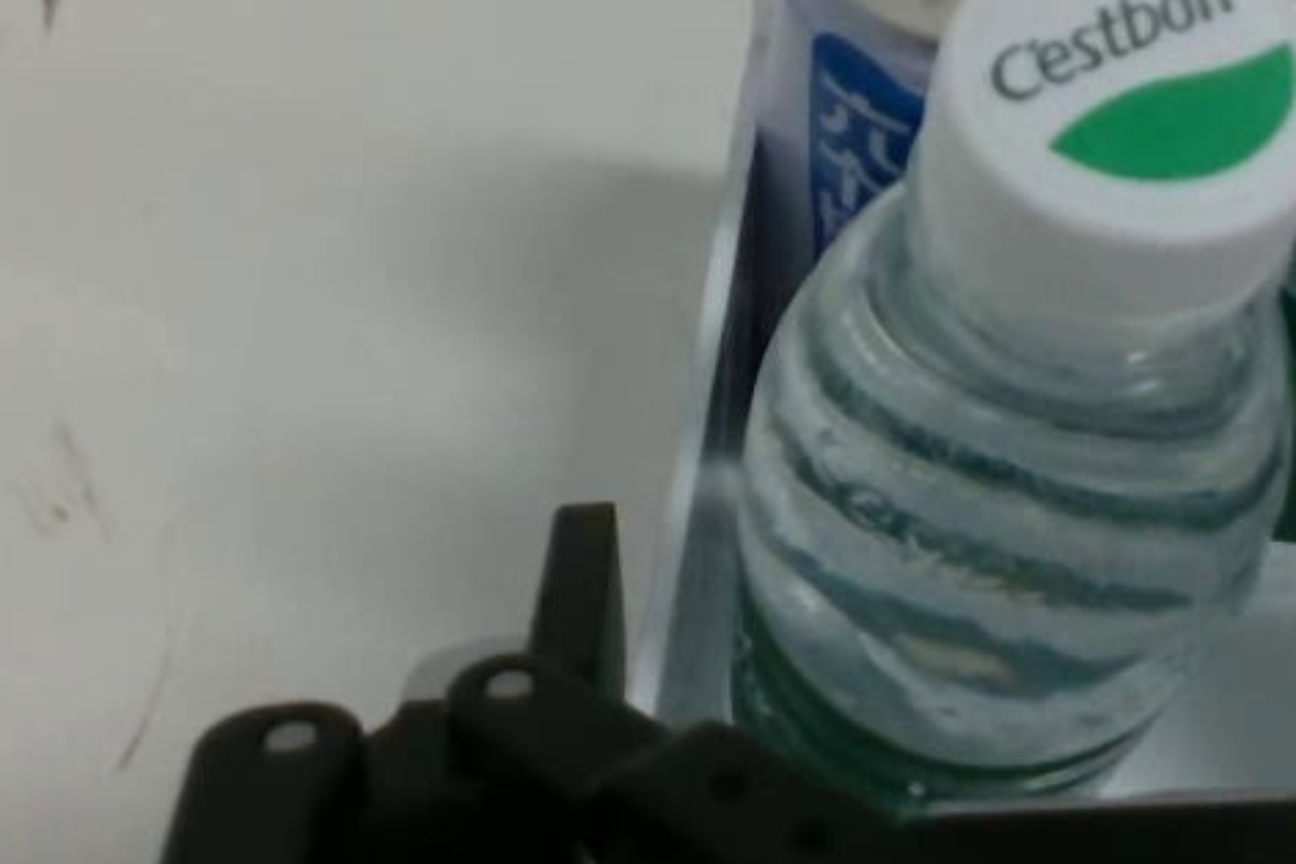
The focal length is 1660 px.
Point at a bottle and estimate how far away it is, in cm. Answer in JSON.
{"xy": [1019, 430], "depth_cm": 15.3}
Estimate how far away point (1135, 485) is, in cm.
15.8
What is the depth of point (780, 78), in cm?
23.8
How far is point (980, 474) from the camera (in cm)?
15.7
